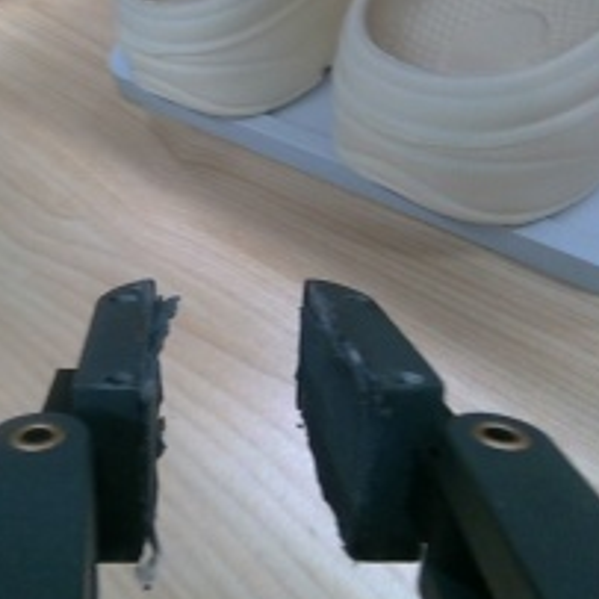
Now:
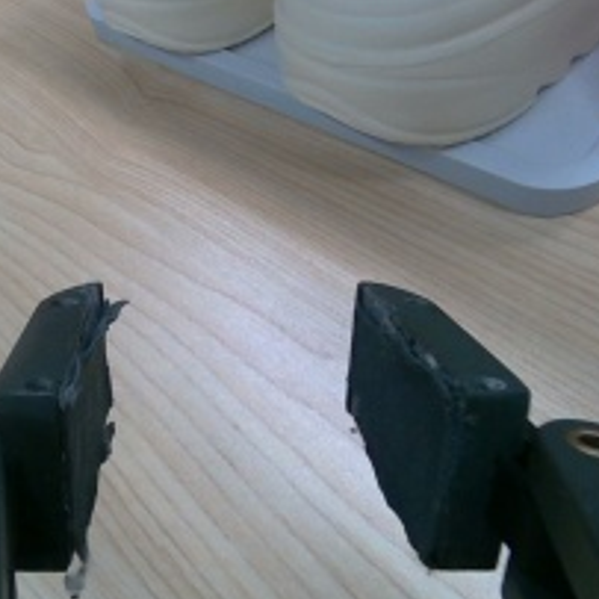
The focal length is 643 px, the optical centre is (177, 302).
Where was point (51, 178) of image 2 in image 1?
[81, 247]
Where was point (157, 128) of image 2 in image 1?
[194, 194]
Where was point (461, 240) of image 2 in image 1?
[538, 323]
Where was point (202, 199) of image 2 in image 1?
[250, 273]
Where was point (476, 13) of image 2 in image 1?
[566, 95]
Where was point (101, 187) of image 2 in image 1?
[138, 258]
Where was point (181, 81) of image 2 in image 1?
[215, 143]
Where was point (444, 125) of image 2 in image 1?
[520, 205]
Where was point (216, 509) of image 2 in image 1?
out of view
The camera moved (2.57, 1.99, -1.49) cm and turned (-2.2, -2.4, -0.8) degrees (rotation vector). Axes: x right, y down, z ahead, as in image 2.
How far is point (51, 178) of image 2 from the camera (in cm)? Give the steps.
Same point in image 1: (81, 247)
Lens distortion: small
Corrected for the turn = (81, 247) rotated by (2.2, 2.4, 0.8) degrees = (109, 221)
Shift in x = 109 − 51 = 58 px
Pixels from centre = 109 − 177 = -68 px
Depth = (focal length × move right − pixels from centre × move ahead) ÷ shift = (643 × 2.57 − (-68) × (-1.49)) ÷ 58 = (1652.51 − 101.32) ÷ 58 = 1551.19 ÷ 58 = 26.7 cm
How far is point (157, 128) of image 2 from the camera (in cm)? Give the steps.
Same point in image 1: (194, 194)
Lens distortion: small
Corrected for the turn = (194, 194) rotated by (2.2, 2.4, 0.8) degrees = (223, 169)
Shift in x = 223 − 157 = 66 px
Pixels from centre = 223 − 177 = 46 px
Depth = (focal length × move right − pixels from centre × move ahead) ÷ shift = (643 × 2.57 − 46 × (-1.49)) ÷ 66 = (1652.51 − (-68.54)) ÷ 66 = 1721.05 ÷ 66 = 26.1 cm
